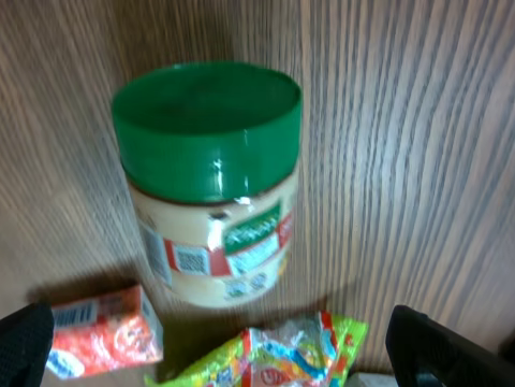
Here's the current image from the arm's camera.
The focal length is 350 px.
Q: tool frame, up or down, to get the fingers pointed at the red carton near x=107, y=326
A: Down.
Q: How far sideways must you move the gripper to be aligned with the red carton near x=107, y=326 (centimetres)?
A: 6.6 cm left.
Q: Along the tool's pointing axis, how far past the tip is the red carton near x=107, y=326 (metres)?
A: 0.079 m.
